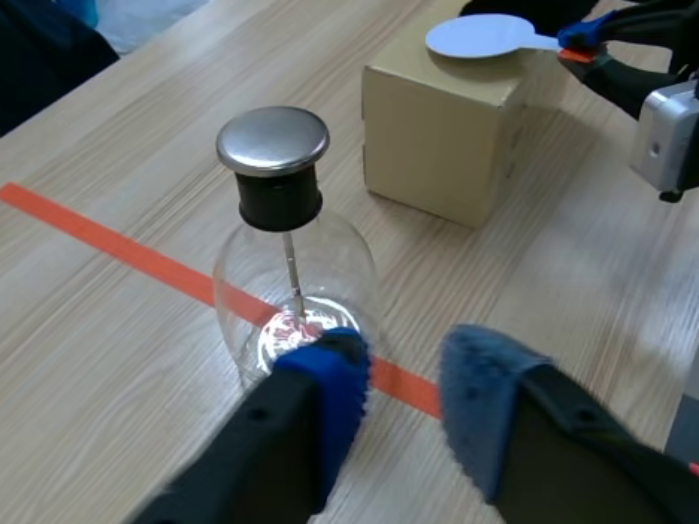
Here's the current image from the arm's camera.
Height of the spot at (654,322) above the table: 0.000 m
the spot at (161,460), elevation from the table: 0.000 m
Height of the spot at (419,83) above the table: 0.101 m
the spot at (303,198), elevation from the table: 0.127 m
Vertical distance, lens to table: 0.307 m
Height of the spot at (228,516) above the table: 0.228 m
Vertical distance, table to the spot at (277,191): 0.136 m
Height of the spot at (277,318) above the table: 0.068 m
